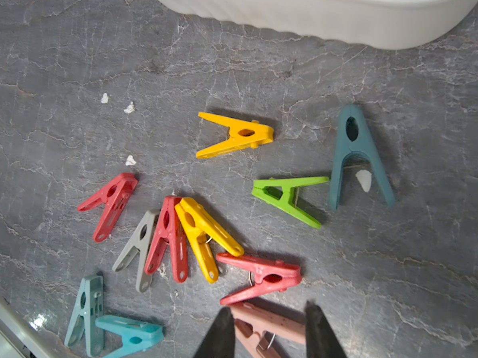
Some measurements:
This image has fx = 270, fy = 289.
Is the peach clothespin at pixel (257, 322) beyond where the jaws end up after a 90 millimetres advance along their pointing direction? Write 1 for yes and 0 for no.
0
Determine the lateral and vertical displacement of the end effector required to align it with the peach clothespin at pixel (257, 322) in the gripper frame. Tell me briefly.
Shift 5 millimetres left and 59 millimetres down.
